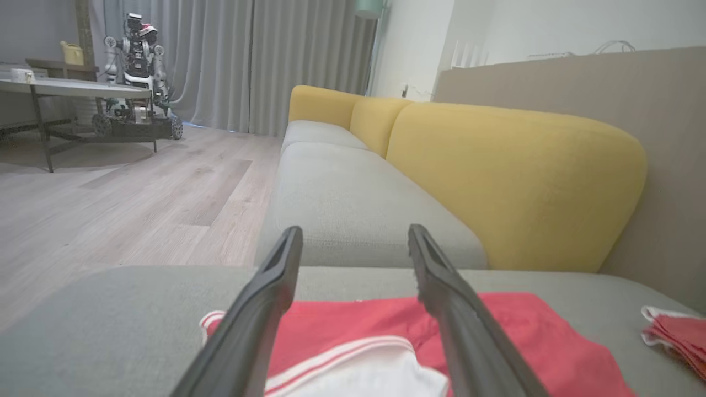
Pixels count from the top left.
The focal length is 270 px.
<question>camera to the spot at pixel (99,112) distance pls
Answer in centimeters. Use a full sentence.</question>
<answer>The depth of the spot at pixel (99,112) is 225.6cm.</answer>
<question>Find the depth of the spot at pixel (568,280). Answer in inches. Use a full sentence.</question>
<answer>The z-distance from the camera to the spot at pixel (568,280) is 19.7in.</answer>
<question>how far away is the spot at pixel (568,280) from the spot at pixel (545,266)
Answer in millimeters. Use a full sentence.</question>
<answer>The distance from the spot at pixel (545,266) to the spot at pixel (568,280) is 161mm.</answer>
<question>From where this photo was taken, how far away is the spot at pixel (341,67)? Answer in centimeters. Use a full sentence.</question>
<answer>The spot at pixel (341,67) sits 336.6cm from the camera.</answer>
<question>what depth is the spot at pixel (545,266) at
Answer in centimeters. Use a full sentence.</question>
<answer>In camera coordinates, the spot at pixel (545,266) has a depth of 65.0cm.</answer>
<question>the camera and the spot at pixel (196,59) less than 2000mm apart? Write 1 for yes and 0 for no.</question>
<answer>0</answer>
